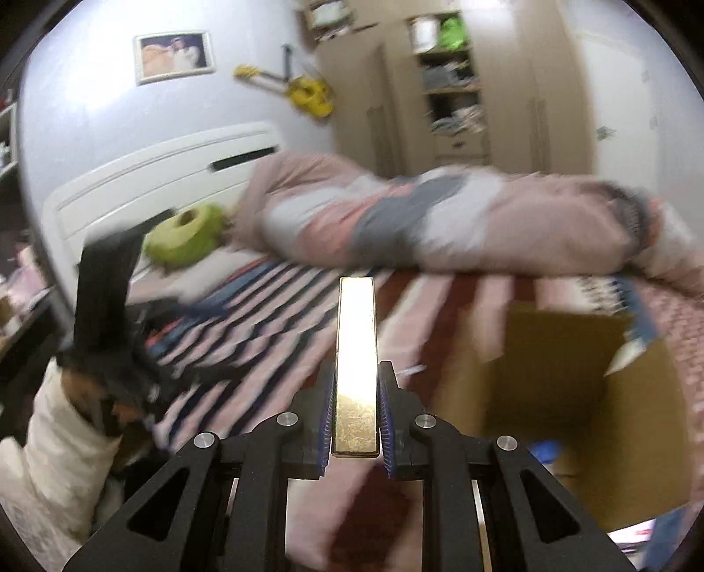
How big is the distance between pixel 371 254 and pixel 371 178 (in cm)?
61.0

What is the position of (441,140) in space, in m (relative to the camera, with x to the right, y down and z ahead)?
(0.684, -1.223, 1.732)

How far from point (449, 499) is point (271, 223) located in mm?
834

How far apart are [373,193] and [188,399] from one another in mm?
943

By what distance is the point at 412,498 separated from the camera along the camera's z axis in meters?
0.225

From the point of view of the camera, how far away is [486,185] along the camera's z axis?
778 millimetres

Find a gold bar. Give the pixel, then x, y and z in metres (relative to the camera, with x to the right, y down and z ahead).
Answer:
(355, 365), at (0.002, 0.029, 0.118)

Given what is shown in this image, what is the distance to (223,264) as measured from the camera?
798 millimetres

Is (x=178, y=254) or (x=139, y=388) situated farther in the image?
(x=178, y=254)

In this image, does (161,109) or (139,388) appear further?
(161,109)

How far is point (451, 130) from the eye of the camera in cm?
164.4

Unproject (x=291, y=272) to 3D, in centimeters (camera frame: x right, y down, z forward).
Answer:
(-17.6, -8.1, 78.6)

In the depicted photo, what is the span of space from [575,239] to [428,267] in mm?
368

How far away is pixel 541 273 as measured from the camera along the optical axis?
50.1 centimetres

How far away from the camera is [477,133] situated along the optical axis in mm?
1559

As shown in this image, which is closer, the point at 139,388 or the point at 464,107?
the point at 139,388

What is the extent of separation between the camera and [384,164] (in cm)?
204.8

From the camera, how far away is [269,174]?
0.884 metres
